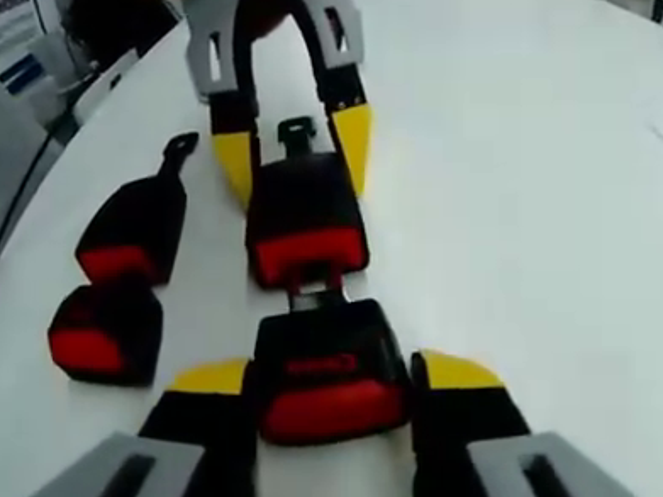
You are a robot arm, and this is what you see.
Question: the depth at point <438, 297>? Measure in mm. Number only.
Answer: 148

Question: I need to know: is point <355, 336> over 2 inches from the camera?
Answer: yes

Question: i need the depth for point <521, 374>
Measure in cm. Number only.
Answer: 11.8

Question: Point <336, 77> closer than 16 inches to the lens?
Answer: yes

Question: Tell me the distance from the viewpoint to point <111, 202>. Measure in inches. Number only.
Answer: 7.0

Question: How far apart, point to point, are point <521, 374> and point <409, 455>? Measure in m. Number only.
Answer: 0.052

